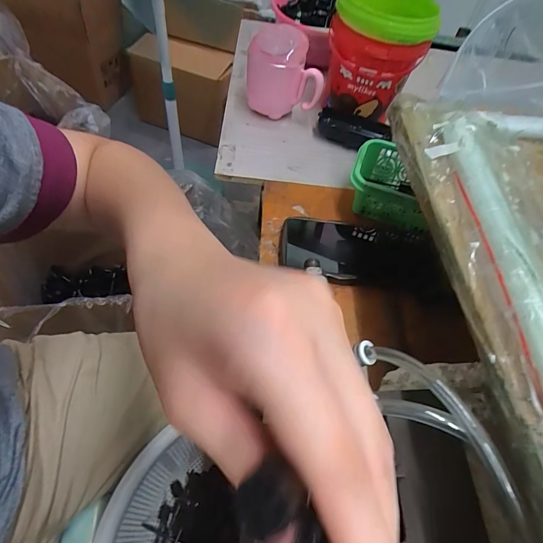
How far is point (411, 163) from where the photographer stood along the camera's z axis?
288mm

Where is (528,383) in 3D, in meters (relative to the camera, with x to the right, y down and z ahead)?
(0.126, 0.055, 0.170)

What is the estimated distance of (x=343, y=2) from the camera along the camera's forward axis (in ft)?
1.370

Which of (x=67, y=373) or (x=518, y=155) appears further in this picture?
(x=67, y=373)

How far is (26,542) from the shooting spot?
323 millimetres

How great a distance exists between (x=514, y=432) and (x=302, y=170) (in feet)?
1.265

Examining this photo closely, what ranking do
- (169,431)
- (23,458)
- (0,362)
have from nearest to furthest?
(23,458) → (0,362) → (169,431)

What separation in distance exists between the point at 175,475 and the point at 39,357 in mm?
236

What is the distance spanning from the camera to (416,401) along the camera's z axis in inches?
7.17

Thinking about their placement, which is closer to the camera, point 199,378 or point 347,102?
point 199,378

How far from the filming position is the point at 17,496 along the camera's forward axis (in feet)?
1.020

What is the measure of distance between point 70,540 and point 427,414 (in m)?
0.464

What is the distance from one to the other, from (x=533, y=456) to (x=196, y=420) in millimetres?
154

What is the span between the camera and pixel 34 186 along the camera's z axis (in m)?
0.223

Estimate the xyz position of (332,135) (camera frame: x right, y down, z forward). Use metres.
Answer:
(0.090, -0.200, 0.512)

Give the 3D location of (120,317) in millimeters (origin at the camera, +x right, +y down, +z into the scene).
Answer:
(-261, 80, 613)

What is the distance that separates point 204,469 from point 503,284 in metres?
0.450

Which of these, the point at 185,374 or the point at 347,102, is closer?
the point at 185,374

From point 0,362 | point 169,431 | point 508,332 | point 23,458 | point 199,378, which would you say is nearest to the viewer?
point 199,378

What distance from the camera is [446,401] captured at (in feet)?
0.573

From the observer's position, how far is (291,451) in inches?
3.33

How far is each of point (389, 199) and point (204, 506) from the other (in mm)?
452

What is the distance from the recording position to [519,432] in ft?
0.534
